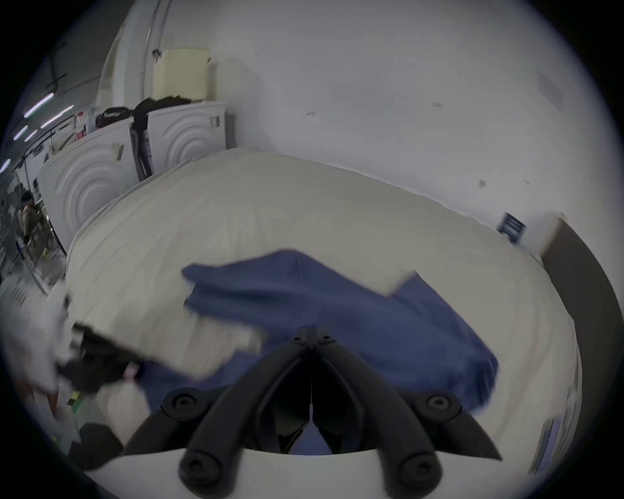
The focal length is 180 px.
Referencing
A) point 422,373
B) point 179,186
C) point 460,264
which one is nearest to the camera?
point 422,373

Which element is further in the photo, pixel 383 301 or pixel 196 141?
pixel 196 141

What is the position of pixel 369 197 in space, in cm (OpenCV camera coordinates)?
(18.9, -17.3, 57.8)

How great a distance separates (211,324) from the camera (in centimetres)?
21.5

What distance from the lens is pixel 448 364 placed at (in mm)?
185

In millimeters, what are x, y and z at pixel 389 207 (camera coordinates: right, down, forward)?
(245, -135, 543)

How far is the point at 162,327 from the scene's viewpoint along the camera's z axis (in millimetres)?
192

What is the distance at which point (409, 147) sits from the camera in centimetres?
73.7

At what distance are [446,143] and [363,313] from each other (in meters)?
0.91

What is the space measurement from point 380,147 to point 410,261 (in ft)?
2.37

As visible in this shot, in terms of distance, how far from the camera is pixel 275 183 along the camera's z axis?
57.0 centimetres

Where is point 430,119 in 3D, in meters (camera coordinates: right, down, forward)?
(0.558, -0.616, 0.607)

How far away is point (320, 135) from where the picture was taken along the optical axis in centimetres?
92.0

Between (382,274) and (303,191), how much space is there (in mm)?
352

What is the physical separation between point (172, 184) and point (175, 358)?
63.6 centimetres

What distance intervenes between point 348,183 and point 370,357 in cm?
60.6

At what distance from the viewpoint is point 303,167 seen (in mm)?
757

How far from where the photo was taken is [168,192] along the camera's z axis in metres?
0.49

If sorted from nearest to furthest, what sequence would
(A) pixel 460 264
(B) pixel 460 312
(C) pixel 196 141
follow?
1. (B) pixel 460 312
2. (A) pixel 460 264
3. (C) pixel 196 141

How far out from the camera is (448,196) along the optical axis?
0.76 metres

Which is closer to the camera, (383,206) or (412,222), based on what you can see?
(412,222)

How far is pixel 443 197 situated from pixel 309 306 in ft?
3.04
